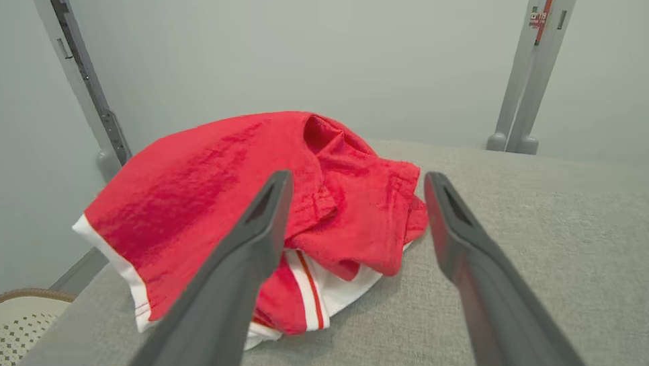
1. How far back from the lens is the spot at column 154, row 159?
Estimated at 24.5 cm.
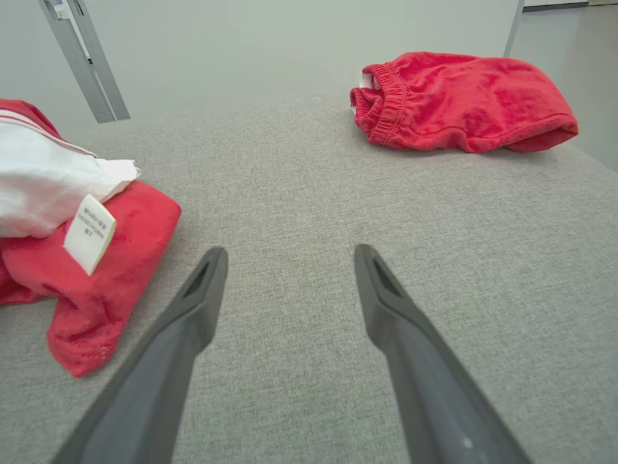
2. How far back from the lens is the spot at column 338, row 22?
Estimated at 70.4 cm.
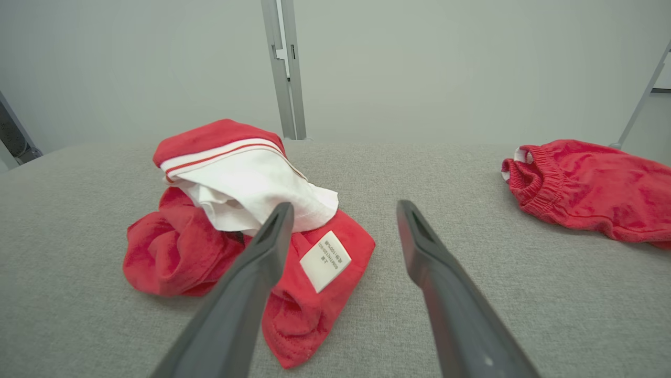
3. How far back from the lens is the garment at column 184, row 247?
Estimated at 17.4 cm.
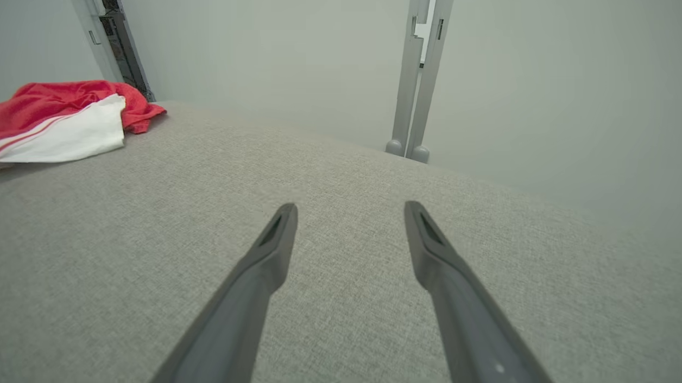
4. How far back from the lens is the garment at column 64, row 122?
Estimated at 32.4 cm.
